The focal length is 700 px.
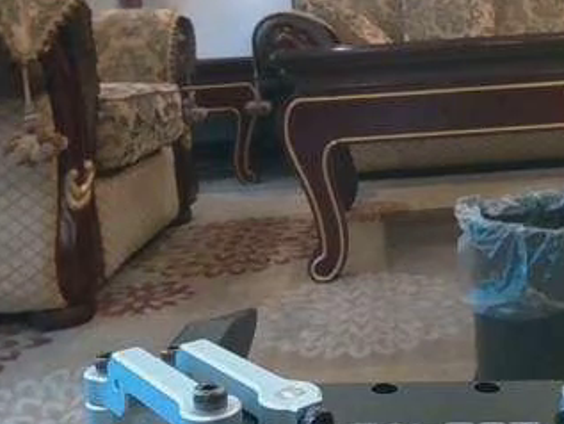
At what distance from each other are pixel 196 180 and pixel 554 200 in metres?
1.475

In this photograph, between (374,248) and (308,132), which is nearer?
(308,132)

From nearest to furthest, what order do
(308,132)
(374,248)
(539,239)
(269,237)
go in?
(539,239)
(308,132)
(374,248)
(269,237)

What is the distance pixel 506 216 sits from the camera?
1.031 metres

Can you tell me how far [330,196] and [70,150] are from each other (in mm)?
537

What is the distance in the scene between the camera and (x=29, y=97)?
4.150 feet

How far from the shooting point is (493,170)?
2.671 m

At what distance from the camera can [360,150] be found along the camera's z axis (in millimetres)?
2511

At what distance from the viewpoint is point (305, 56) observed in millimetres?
1436

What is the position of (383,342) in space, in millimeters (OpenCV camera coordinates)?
(179, 228, 1234)

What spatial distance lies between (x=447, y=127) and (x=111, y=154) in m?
0.739

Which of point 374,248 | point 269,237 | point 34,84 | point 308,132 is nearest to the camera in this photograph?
point 34,84

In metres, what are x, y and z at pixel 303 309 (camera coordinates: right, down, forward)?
(0.047, 0.194, 1.442)

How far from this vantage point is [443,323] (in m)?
1.280

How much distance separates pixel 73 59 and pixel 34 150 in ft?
0.855

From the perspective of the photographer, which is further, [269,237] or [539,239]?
[269,237]

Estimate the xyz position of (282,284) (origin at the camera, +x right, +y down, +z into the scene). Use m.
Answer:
(0.005, 0.161, 1.612)

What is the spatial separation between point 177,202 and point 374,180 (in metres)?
0.852

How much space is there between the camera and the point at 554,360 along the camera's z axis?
897 millimetres

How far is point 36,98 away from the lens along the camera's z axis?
1.345 metres

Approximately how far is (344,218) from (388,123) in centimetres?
23.8

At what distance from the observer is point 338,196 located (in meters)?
1.553
